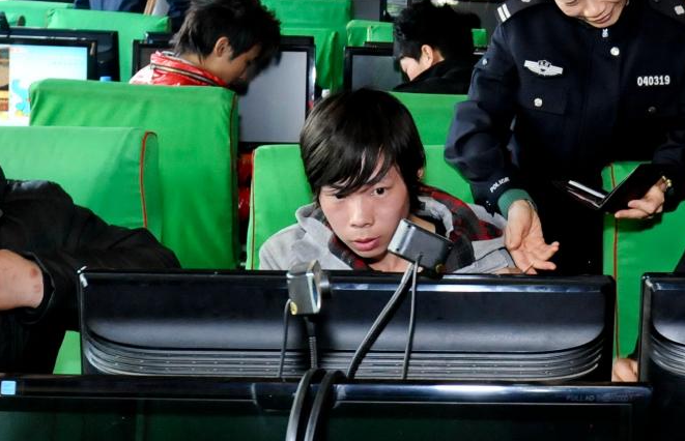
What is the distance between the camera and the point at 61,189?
6.64 feet

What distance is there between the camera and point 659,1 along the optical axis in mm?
2685

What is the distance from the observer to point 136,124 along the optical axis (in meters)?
3.18

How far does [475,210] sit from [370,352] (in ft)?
4.25

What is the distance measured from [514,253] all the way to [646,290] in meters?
1.08

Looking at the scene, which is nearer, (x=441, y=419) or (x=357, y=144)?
(x=441, y=419)

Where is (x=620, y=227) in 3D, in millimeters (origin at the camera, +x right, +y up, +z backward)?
(449, -11, -2400)

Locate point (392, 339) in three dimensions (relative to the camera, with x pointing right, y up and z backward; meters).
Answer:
(0.04, -0.08, -1.07)

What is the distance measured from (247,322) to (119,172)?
1.39 m

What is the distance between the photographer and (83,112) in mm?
3204

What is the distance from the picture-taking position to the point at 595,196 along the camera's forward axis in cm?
224

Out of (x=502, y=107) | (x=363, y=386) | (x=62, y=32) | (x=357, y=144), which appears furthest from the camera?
(x=62, y=32)

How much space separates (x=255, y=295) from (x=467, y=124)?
1.58 m

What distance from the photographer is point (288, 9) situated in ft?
24.0

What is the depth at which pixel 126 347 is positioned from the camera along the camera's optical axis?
1.10 meters

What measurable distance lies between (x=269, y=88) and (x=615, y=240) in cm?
203

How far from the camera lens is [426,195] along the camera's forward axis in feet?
7.12

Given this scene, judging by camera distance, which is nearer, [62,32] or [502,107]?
[502,107]

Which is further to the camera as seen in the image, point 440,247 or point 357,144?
point 357,144

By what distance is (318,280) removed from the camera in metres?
0.99

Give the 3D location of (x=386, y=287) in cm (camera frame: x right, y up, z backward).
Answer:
(3, -5, -107)

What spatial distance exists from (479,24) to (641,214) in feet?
13.2

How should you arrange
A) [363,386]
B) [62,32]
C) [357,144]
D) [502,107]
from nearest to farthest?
[363,386] → [357,144] → [502,107] → [62,32]
